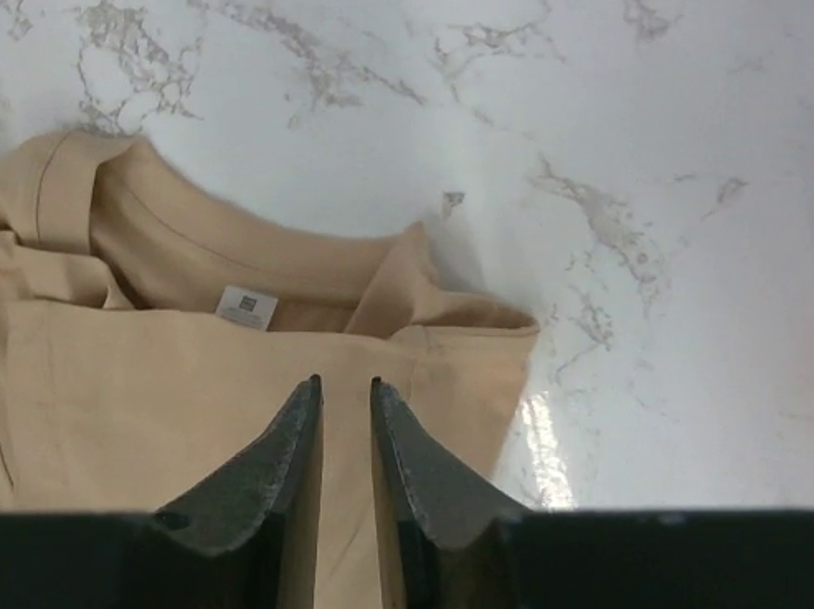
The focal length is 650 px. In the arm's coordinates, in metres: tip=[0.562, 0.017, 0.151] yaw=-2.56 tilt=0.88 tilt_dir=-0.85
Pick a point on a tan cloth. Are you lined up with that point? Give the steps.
Tan cloth: at (83, 264)
Where the gripper would land if lowered vertically: (394, 360)
Error right in the picture: about -0.136 m
Error up in the picture: about 0.040 m
Picture right, in the arm's axes = (cos(yaw), sin(yaw)) = (cos(-2.56), sin(-2.56)) = (-0.836, -0.549)
Picture up, in the arm's axes = (-sin(yaw), cos(yaw)) = (0.549, -0.836)
Move = error right * picture right + error up * picture up = -0.136 * (-0.836, -0.549) + 0.040 * (0.549, -0.836) = (0.136, 0.041) m
Goal = tip + move = (0.562, 0.017) + (0.136, 0.041) = (0.698, 0.058) m
Length of the move = sqrt(0.136^2 + 0.041^2) = 0.142 m
Lined up (within 0.02 m)? 0.142 >= 0.02, so no
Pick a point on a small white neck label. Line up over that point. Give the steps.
Small white neck label: at (245, 306)
Where the gripper would land if lowered vertically: (394, 360)
Error right in the picture: about -0.067 m
Error up in the picture: about 0.022 m
Picture right, in the arm's axes = (cos(yaw), sin(yaw)) = (cos(-2.56), sin(-2.56)) = (-0.836, -0.549)
Picture up, in the arm's axes = (-sin(yaw), cos(yaw)) = (0.549, -0.836)
Move = error right * picture right + error up * picture up = -0.067 * (-0.836, -0.549) + 0.022 * (0.549, -0.836) = (0.068, 0.018) m
Goal = tip + move = (0.562, 0.017) + (0.068, 0.018) = (0.630, 0.035) m
Length of the move = sqrt(0.068^2 + 0.018^2) = 0.070 m
Lined up to begin with (within 0.02 m)? 0.070 >= 0.02, so no
